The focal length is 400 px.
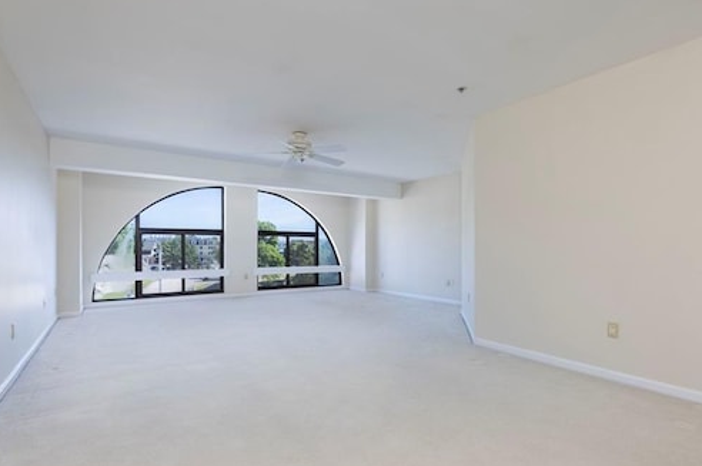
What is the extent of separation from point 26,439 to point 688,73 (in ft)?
15.3

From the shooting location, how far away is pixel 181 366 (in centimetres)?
344

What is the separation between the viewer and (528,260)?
370cm

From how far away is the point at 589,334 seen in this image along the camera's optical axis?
319 centimetres

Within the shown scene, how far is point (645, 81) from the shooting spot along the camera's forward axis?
2.95 meters

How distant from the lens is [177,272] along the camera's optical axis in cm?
771

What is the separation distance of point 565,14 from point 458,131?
7.95 ft

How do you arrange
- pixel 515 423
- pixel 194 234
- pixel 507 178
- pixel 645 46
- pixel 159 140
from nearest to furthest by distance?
pixel 515 423 → pixel 645 46 → pixel 507 178 → pixel 159 140 → pixel 194 234

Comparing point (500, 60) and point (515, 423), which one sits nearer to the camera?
point (515, 423)

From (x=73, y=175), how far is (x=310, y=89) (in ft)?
14.8

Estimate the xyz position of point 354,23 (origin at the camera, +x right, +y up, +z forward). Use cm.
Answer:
(3, 133, 261)

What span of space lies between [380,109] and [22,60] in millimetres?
2971

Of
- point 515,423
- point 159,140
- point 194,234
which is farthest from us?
point 194,234

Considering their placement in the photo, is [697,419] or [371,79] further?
[371,79]

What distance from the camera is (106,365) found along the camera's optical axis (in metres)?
3.50

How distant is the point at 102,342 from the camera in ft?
14.3

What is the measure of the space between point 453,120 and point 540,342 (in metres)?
2.50

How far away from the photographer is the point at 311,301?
752cm

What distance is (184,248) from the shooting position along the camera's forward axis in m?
7.87

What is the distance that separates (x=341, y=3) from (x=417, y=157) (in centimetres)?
400

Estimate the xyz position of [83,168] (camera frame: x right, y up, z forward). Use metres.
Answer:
(-3.60, 0.85, 5.51)

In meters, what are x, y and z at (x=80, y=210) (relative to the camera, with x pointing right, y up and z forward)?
(-4.10, 0.33, 6.17)

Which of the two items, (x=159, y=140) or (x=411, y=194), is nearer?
(x=159, y=140)
